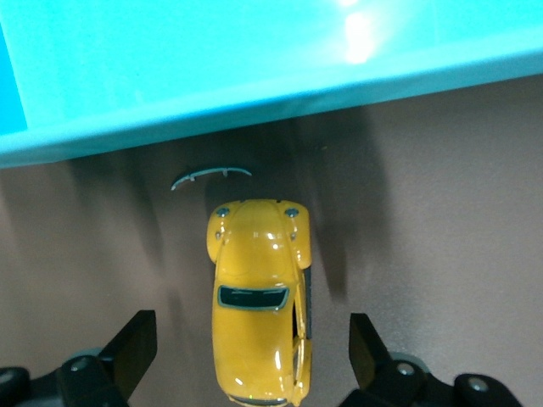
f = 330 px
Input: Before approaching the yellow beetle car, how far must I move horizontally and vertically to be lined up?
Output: right: 0.4 centimeters / up: 4.8 centimeters
